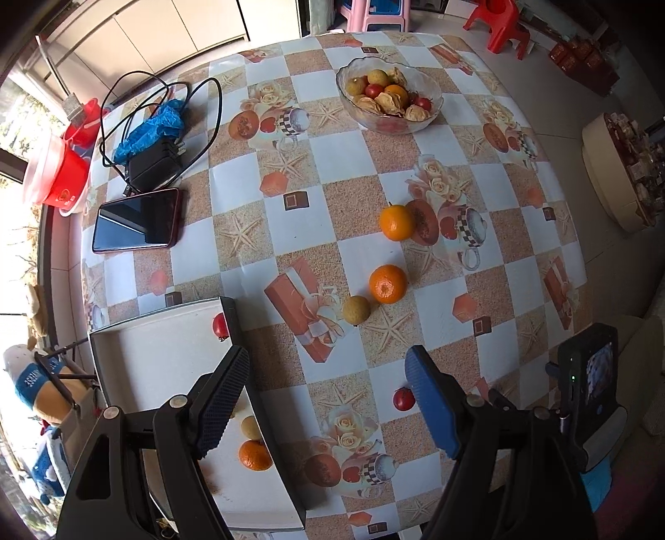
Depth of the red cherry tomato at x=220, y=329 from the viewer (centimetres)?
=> 22.9 cm
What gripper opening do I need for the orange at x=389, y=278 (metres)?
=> 0.035 m
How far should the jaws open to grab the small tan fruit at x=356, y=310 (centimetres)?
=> 2.6 cm
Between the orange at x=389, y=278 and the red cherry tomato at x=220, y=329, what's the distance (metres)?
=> 0.165 m
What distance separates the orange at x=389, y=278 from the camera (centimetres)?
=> 22.2 cm
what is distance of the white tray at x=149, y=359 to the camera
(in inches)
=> 9.5 in
